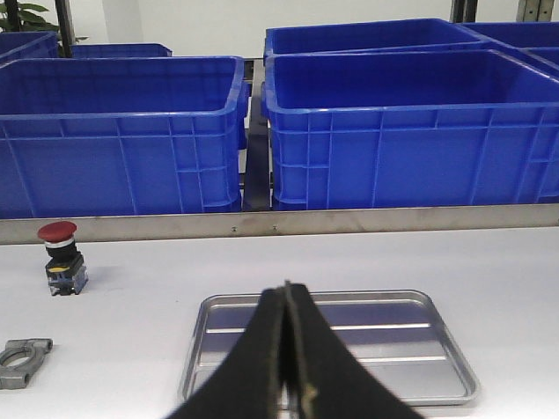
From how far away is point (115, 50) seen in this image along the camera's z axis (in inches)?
79.67

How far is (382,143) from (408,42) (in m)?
0.656

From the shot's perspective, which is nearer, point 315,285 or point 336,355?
point 336,355

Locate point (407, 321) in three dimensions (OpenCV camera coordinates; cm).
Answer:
(12.5, 11.0, 43.1)

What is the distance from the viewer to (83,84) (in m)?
0.806

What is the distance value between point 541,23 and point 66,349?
1.236 m

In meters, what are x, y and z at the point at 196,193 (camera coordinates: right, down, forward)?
(-0.113, -0.022, 0.593)

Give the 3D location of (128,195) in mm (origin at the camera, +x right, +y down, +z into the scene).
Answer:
(-206, -19, 593)

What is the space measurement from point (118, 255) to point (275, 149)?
25.0 cm

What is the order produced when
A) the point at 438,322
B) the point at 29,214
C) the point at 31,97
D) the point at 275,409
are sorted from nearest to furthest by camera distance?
1. the point at 275,409
2. the point at 438,322
3. the point at 29,214
4. the point at 31,97

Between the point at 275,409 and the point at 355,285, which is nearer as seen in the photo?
the point at 275,409

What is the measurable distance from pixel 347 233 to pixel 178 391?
1.084 feet

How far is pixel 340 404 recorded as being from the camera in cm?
6.5

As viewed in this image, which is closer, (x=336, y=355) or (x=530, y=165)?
(x=336, y=355)

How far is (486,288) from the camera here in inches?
19.08

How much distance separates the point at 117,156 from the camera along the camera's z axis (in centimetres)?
56.0

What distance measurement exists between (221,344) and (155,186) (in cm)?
26.5

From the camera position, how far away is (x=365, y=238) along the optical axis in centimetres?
59.6

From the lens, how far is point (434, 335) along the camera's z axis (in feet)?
1.350

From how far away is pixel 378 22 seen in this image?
3.537 feet

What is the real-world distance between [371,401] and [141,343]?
388mm

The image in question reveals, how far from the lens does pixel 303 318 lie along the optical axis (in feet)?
0.309

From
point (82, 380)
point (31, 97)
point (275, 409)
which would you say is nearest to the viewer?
point (275, 409)
